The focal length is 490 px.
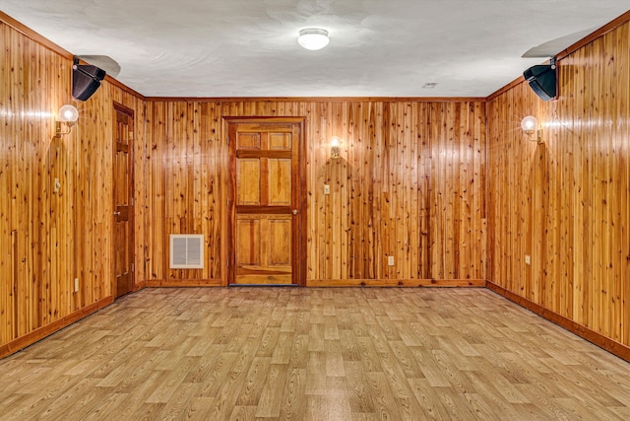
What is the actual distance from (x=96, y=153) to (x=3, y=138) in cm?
170

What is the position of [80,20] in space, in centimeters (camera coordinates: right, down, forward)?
(-186, -150, 386)

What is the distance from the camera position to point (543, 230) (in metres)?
5.18

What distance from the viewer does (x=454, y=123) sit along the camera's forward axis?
6.95m

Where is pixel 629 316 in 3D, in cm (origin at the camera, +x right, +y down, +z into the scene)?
(238, 80, 368)

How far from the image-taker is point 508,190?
20.3 feet

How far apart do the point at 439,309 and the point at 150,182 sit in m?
4.27

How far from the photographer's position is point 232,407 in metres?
2.84

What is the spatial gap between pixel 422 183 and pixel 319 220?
1.56 metres

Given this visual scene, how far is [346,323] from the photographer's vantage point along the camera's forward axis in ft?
15.8

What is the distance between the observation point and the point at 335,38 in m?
4.34

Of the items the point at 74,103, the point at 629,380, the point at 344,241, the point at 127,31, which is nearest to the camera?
the point at 629,380

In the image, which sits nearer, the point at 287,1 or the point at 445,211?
the point at 287,1

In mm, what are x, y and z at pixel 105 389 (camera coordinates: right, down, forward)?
(-1334, 1143, 3107)

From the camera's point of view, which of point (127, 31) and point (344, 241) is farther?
point (344, 241)

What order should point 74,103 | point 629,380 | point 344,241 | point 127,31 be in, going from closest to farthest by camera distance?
point 629,380
point 127,31
point 74,103
point 344,241

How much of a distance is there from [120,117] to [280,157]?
2147 millimetres

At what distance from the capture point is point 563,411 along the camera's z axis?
2.79 meters

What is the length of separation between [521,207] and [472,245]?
1.29m

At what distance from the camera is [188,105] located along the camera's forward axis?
6898 millimetres

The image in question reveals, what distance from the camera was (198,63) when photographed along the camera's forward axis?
5.15 meters

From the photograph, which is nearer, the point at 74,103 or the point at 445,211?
the point at 74,103

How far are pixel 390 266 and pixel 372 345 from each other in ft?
9.47
